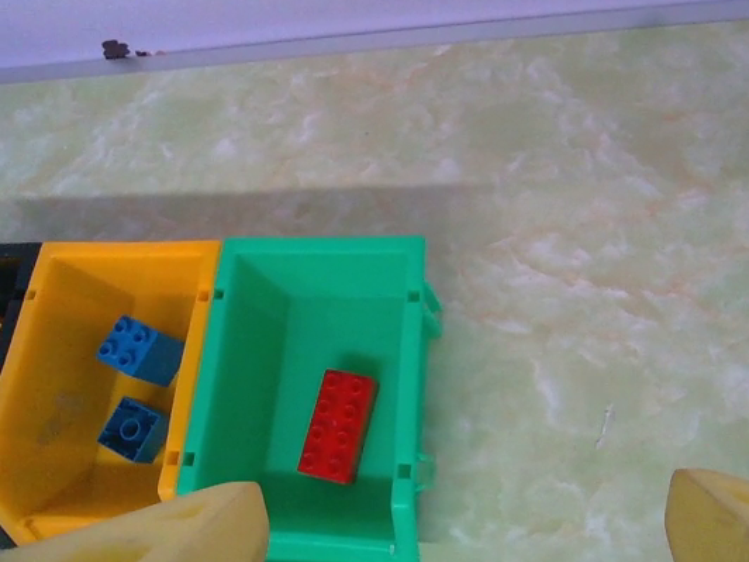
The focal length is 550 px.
Q: The red brick closer than 14 centimetres to the fingertips?
A) No B) Yes
A: A
